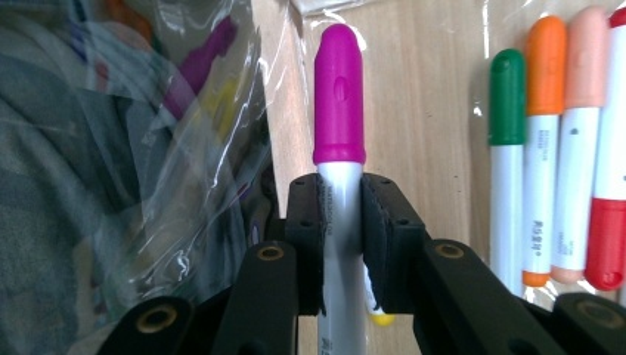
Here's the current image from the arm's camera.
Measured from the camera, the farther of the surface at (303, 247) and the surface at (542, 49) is the surface at (542, 49).
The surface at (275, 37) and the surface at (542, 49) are 14.0 cm apart.
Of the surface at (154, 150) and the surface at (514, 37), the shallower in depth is the surface at (514, 37).
